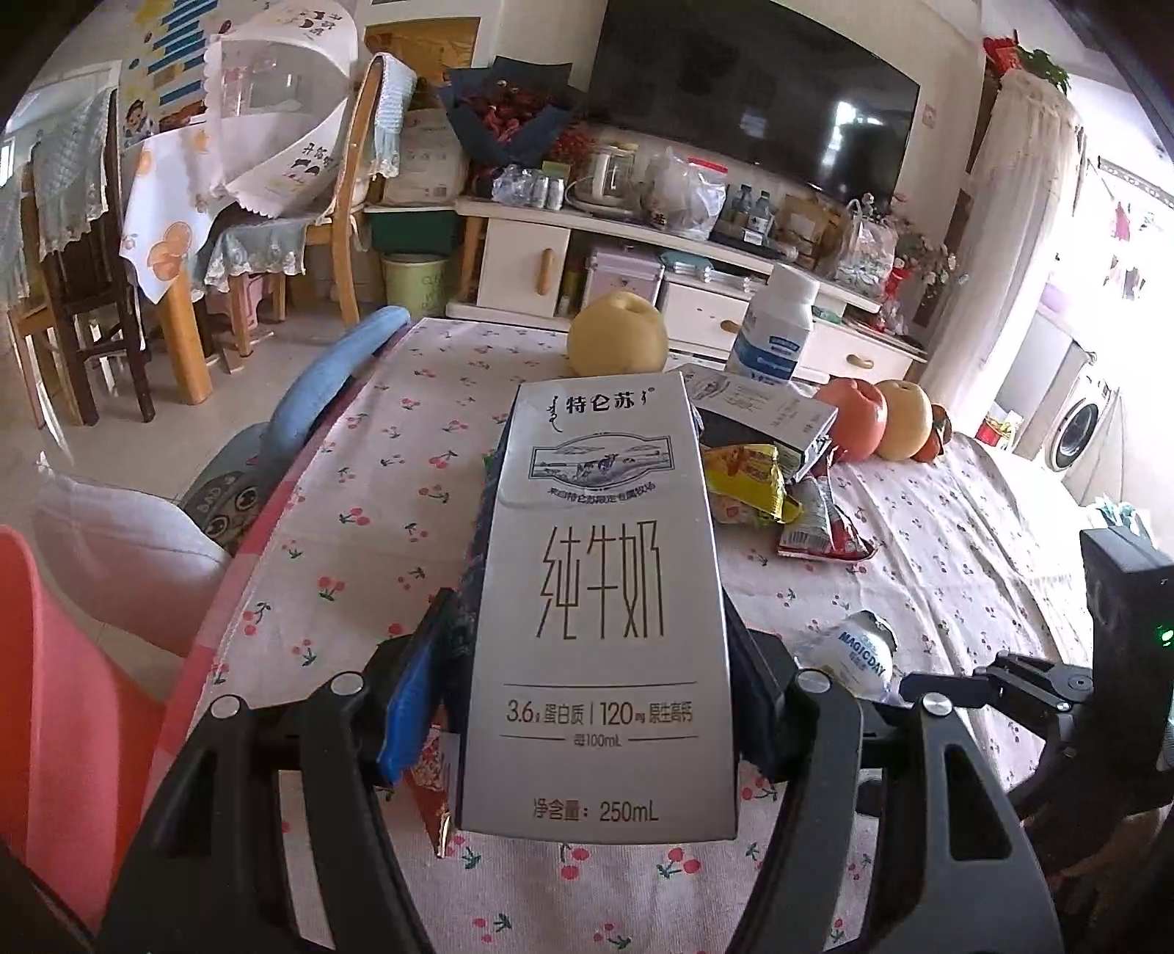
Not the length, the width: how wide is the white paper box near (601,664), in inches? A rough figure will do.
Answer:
For the white paper box near (601,664), the width is 2 inches.
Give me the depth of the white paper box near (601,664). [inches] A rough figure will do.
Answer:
From the viewpoint of this photo, the white paper box near (601,664) is 3 inches away.
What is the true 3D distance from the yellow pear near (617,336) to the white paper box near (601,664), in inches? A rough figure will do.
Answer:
The straight-line distance between the yellow pear near (617,336) and the white paper box near (601,664) is 11 inches.
